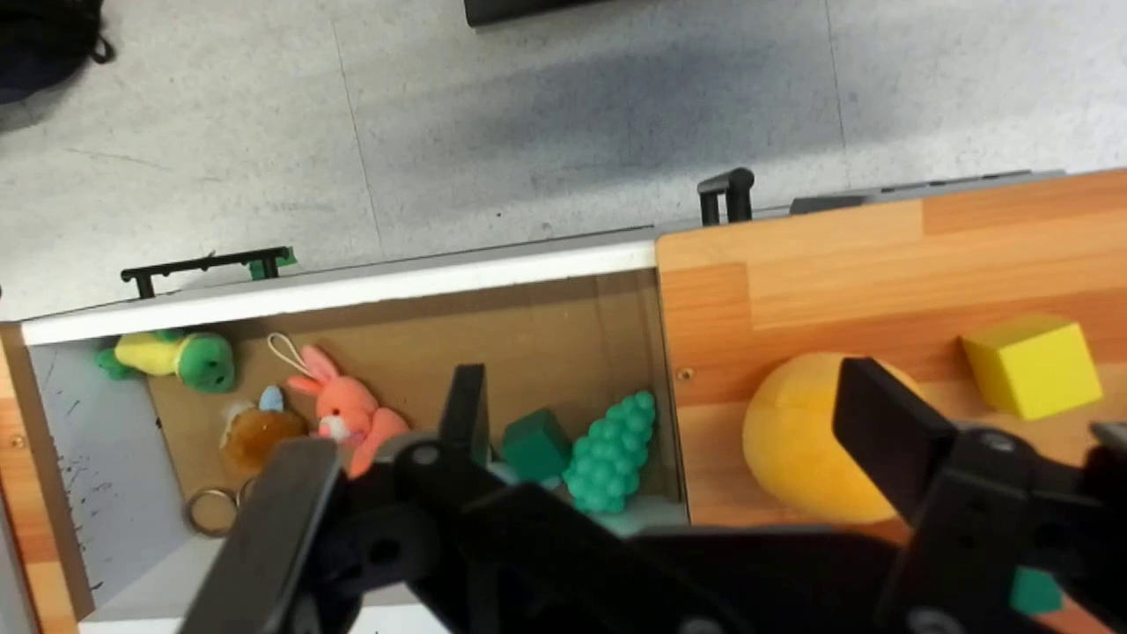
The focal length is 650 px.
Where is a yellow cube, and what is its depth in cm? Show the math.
Location: (1035, 369)
Endpoints: (1016, 319), (1047, 416)
Apparent size = sqrt((1047 - 1016)^2 + (416 - 319)^2) = 102 px
Actual size: about 3.8 cm
Distance from the camera = focal length * actual size / apparent size = 650 * 3.8 / 102 = 24.2 cm
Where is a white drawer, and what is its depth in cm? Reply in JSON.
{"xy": [351, 296], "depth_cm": 31.1}
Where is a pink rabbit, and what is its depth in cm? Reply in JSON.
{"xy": [349, 409], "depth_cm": 37.7}
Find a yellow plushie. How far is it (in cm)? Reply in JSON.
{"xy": [796, 446], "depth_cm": 22.8}
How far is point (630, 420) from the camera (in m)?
0.369
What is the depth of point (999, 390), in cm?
24.6
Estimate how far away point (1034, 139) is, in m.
0.764
